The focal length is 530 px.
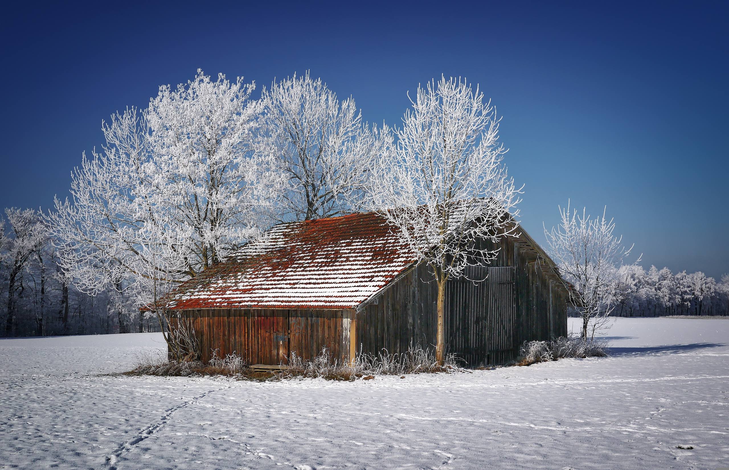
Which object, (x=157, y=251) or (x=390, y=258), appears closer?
(x=390, y=258)

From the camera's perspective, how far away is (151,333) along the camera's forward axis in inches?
2233

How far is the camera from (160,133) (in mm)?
24703

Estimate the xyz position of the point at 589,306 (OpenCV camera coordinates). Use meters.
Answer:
(10.20, 3.25, 24.17)

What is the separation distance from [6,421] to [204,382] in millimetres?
6479

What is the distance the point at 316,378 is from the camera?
15664 millimetres

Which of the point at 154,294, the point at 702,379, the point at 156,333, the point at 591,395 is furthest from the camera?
the point at 156,333

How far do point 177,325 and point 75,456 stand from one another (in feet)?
44.4

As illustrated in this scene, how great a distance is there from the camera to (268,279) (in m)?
19.0

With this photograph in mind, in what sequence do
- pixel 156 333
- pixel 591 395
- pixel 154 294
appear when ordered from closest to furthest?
pixel 591 395 < pixel 154 294 < pixel 156 333

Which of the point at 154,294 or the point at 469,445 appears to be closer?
the point at 469,445

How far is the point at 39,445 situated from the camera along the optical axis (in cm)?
784

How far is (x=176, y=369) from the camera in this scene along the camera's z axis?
59.2ft

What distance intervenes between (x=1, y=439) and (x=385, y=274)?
10357mm

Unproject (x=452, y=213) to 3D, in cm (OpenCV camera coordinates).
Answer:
(297, -72, 1811)

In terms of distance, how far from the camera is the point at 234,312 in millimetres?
18625

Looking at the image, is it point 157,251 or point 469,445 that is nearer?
point 469,445

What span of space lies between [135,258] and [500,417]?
18.3 m

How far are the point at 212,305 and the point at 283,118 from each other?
16.8 m

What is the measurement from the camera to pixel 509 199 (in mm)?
17344

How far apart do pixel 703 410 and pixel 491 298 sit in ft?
30.9

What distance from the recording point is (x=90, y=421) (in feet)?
31.6

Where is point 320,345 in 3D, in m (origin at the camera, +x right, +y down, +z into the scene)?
(-1.35, 3.42, 16.48)
